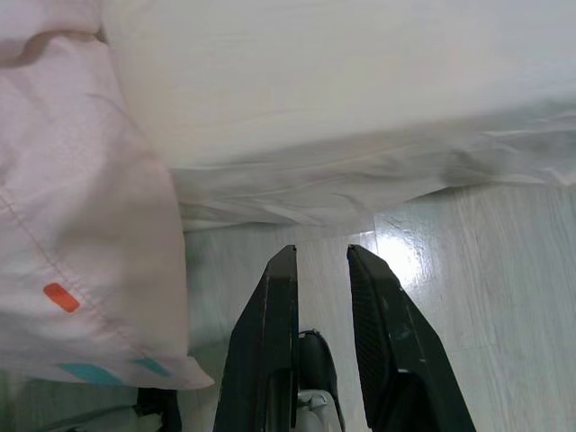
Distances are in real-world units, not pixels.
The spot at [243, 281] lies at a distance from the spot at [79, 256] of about 48.1 cm.
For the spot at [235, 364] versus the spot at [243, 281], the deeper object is the spot at [243, 281].
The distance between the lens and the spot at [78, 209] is 14.1 cm.
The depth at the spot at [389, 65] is 21.2 cm.
